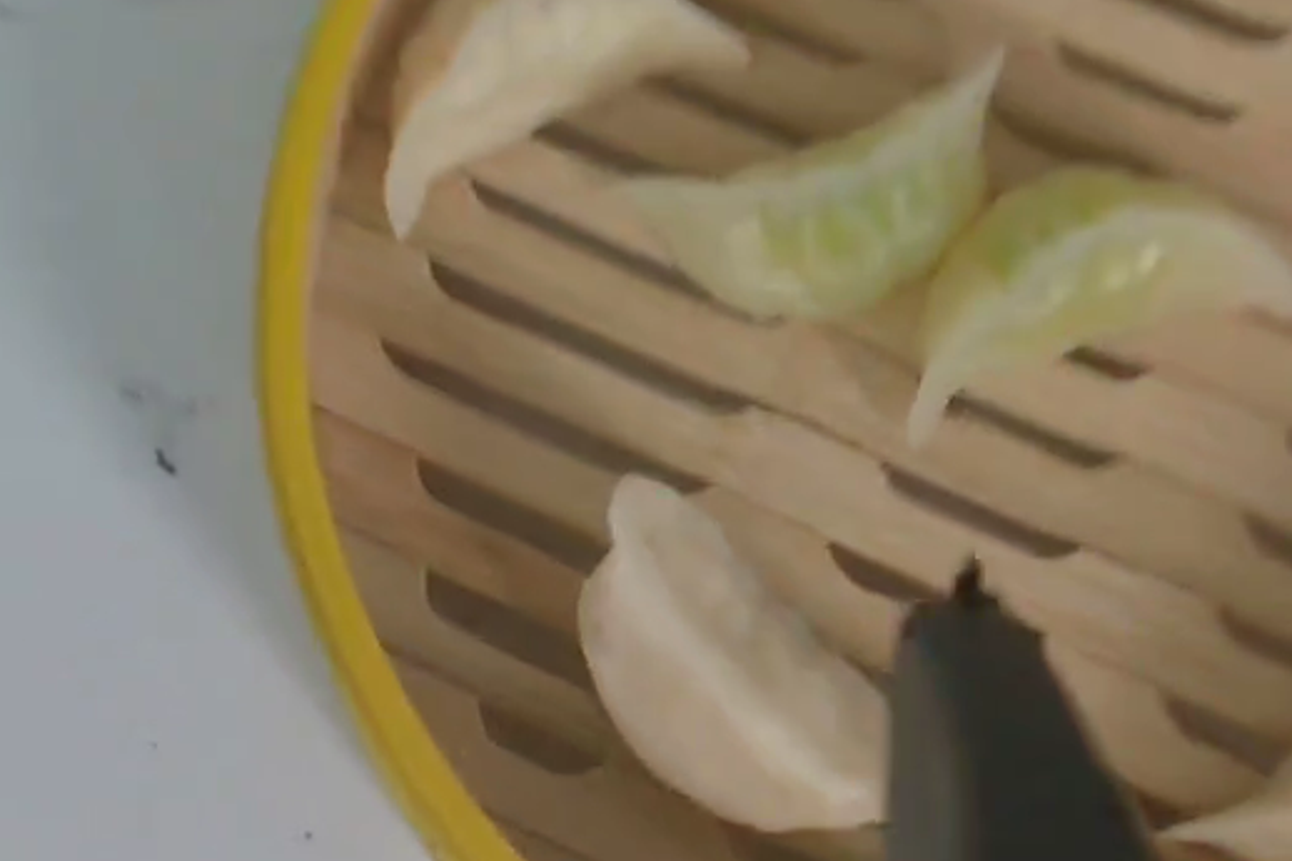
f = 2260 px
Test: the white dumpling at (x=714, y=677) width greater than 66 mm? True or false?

False

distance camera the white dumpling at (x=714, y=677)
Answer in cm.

31.3 cm

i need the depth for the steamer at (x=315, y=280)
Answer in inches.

13.2 in

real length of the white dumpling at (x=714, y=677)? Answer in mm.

49 mm

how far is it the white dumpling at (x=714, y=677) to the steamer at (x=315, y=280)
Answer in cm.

8.1 cm

